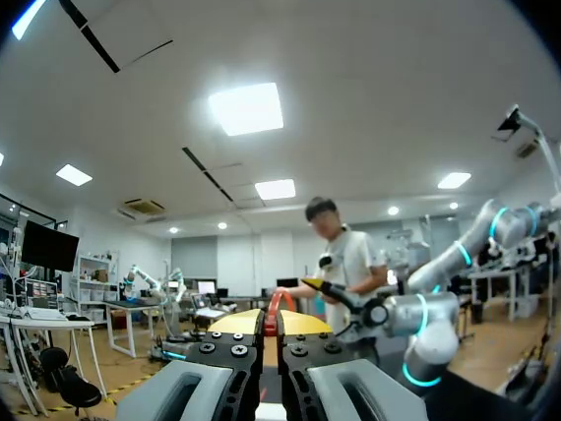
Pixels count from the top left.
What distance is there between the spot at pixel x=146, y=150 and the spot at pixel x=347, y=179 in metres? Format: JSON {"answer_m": 3.03}
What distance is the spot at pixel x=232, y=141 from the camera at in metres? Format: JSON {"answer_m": 2.22}
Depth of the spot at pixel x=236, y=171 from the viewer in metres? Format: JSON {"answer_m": 2.87}
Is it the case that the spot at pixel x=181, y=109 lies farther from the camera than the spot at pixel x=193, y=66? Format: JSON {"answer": true}
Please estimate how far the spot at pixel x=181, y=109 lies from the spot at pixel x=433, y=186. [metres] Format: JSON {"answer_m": 4.78}
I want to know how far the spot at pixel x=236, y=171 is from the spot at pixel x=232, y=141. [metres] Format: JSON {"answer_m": 0.69}
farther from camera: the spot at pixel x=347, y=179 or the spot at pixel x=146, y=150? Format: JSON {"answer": "spot at pixel x=347, y=179"}
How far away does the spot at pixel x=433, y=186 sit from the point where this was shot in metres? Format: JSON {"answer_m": 3.69}
